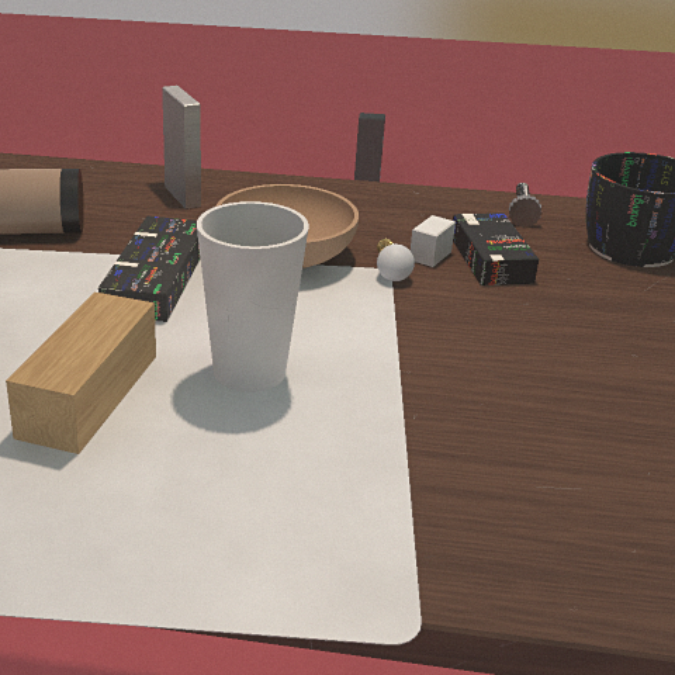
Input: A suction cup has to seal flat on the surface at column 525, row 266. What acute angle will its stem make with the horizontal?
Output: 2°
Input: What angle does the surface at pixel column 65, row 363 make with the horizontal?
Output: 0°
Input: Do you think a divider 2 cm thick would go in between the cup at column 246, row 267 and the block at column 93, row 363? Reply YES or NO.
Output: YES
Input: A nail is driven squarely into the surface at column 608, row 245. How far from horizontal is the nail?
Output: 16°
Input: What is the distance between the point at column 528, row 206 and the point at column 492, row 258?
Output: 12 cm
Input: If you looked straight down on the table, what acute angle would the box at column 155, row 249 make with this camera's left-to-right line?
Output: 83°
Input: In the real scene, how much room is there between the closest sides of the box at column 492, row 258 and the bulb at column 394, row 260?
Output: 5 cm
